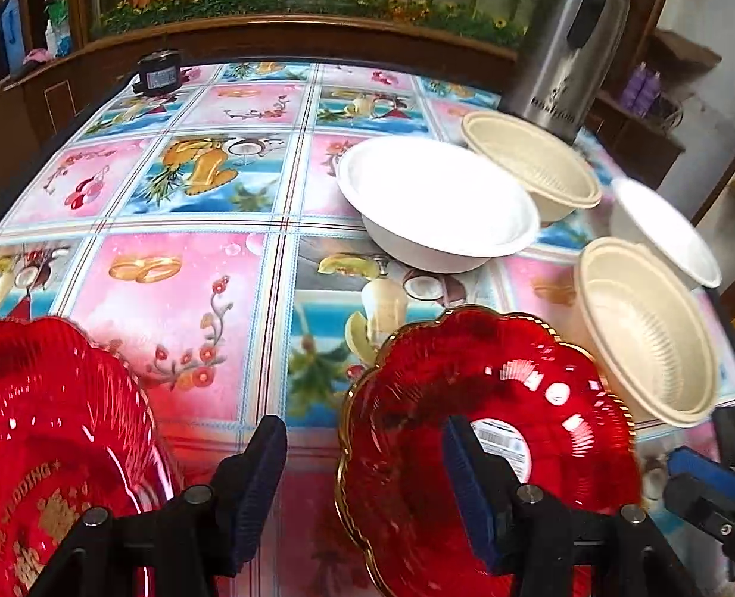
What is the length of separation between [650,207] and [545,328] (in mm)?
281

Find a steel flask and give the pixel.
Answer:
(566,39)

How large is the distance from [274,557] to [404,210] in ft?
0.78

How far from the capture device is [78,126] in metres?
0.33

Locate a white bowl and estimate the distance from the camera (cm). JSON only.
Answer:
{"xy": [435, 200], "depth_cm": 26.7}

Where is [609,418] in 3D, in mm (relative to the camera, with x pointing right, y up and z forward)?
(133, -63, 162)

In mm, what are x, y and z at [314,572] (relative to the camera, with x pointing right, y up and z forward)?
(-22, -114, 122)

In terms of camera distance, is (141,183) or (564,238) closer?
(141,183)

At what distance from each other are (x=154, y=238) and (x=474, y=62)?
1234mm

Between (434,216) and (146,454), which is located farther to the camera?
(434,216)

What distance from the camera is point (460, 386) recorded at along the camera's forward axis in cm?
18.5

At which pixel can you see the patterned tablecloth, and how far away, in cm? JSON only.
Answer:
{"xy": [191, 295], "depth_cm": 19.9}

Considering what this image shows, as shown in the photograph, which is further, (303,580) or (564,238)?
(564,238)

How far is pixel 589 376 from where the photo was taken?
0.566 ft

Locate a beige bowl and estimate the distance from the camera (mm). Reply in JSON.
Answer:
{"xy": [650, 331], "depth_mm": 240}

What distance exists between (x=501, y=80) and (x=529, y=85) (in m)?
0.88

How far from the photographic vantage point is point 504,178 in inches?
9.75

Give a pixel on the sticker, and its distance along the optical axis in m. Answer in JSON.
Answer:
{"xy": [508, 446], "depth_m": 0.171}

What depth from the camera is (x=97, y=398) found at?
0.12 m

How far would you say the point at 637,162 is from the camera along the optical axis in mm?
1140

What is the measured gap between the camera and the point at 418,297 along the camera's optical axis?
223 mm

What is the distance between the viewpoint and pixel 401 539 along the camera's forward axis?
0.426 ft
